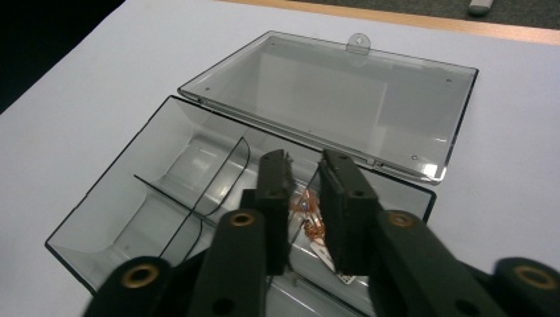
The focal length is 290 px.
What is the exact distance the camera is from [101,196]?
187 millimetres

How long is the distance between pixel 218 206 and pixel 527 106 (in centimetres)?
21.6

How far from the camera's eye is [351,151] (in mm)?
150

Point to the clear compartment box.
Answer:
[164, 198]

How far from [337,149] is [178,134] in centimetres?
13.3

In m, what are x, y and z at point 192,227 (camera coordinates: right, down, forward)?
(-0.057, 0.045, 0.187)

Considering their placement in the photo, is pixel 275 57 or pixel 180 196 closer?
pixel 180 196

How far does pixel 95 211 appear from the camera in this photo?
0.613 feet

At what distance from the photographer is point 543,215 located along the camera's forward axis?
0.508 feet

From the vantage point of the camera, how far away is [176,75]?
295 mm

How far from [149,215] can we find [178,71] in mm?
157

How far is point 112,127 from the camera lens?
0.911 feet

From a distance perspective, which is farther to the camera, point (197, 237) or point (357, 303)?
point (197, 237)

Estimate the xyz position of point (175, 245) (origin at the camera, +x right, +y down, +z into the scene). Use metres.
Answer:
(-0.065, 0.054, 0.179)

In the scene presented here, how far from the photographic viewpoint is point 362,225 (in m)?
0.076

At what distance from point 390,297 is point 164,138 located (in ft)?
0.632

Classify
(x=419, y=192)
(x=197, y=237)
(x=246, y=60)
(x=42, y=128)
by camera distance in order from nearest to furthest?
(x=419, y=192), (x=197, y=237), (x=246, y=60), (x=42, y=128)

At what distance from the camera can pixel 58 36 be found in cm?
90.2
